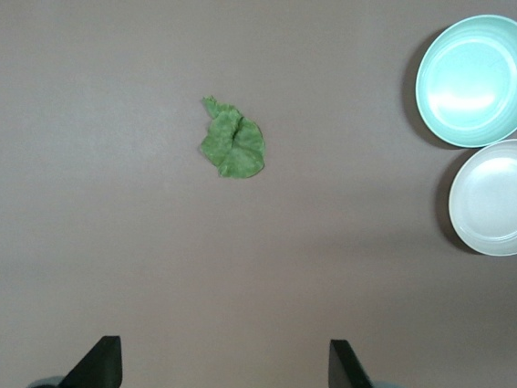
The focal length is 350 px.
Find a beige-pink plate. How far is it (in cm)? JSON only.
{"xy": [498, 197], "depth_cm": 60.4}
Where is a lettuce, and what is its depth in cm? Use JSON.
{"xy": [234, 147], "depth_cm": 59.0}
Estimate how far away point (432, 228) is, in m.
0.625
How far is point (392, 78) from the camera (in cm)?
58.0
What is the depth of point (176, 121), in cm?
59.6
